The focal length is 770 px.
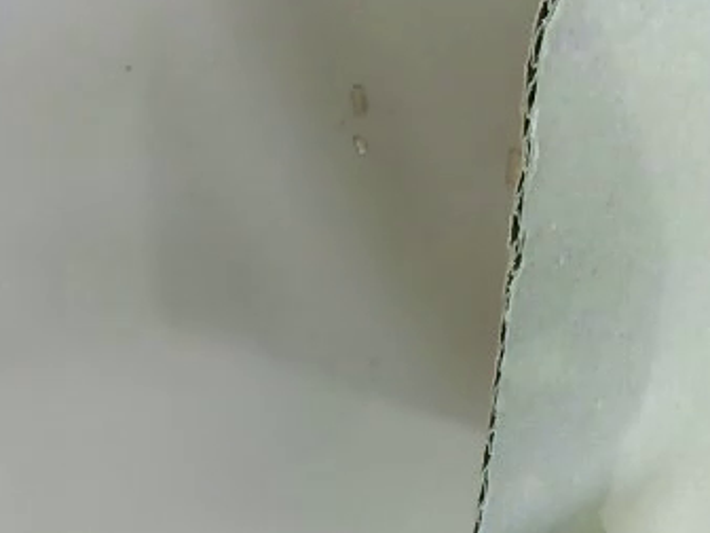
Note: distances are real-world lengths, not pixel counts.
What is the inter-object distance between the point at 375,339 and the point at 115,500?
118mm

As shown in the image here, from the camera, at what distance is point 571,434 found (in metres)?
0.125

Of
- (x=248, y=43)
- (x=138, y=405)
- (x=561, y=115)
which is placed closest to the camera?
(x=561, y=115)

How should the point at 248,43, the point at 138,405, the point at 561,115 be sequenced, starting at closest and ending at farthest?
the point at 561,115 → the point at 248,43 → the point at 138,405

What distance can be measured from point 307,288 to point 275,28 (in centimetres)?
8.7

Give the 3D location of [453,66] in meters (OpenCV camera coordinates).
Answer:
(0.032, -0.065, 0.241)

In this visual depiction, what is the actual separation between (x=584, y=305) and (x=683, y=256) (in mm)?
23

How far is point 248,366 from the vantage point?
26.5cm

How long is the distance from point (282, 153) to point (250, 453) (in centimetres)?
11.2

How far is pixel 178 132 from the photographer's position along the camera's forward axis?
23.5 cm

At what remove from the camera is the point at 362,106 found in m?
0.241

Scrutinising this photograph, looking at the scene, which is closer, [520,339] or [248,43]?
[520,339]

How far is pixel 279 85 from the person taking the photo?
0.771 ft

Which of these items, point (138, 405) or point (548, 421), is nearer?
point (548, 421)

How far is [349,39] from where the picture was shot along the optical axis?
0.765ft

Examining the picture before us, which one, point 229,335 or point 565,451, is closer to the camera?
point 565,451

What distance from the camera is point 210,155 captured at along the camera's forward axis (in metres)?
0.239

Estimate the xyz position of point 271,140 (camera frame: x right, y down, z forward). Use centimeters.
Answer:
(-2.6, -4.0, 24.1)

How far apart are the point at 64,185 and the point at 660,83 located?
18.6 centimetres

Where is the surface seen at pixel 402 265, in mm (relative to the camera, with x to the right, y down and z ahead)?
(16, -1, 261)

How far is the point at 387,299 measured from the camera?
26.5cm

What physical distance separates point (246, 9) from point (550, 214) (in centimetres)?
14.9

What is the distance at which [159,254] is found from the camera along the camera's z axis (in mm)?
247
